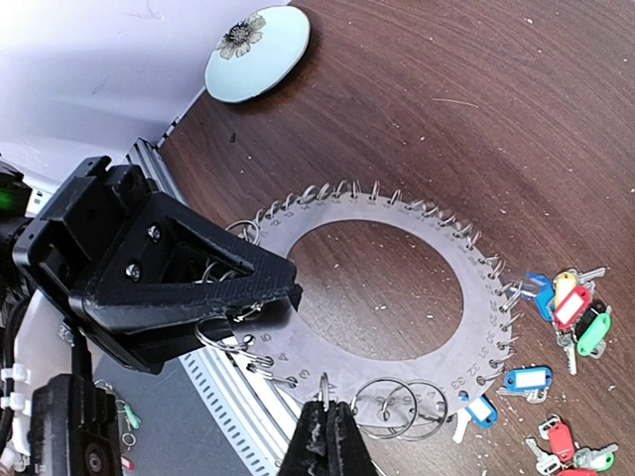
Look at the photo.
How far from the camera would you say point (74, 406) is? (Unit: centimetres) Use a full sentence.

Point (74, 406) appears at a camera distance of 8.5 centimetres.

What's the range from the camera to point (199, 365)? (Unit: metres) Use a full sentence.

In this image, the depth of point (199, 365) is roughly 0.427 metres.

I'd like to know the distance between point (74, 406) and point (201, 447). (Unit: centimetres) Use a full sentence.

Measured point to point, point (74, 406) and point (201, 447) are 41.5 centimetres apart.

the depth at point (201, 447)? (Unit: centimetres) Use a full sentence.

In camera coordinates, point (201, 447) has a depth of 40.3 centimetres.

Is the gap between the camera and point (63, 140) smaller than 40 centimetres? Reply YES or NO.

NO

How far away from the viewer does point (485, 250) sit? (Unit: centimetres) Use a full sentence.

The distance between the lens and point (485, 250) is 31.2 centimetres.

